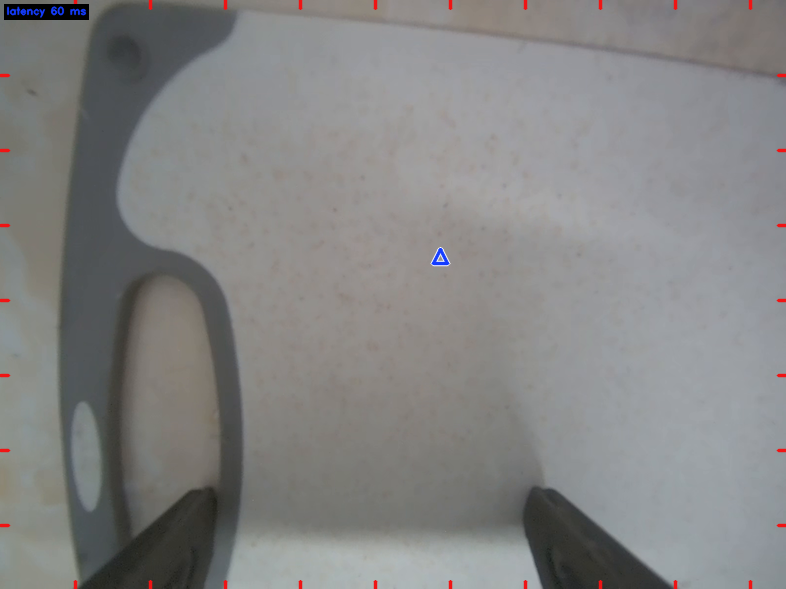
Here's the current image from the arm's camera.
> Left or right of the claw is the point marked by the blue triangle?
right
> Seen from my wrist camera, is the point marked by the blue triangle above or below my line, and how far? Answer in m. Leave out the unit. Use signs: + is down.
-0.062
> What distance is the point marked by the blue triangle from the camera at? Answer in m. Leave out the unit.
0.082
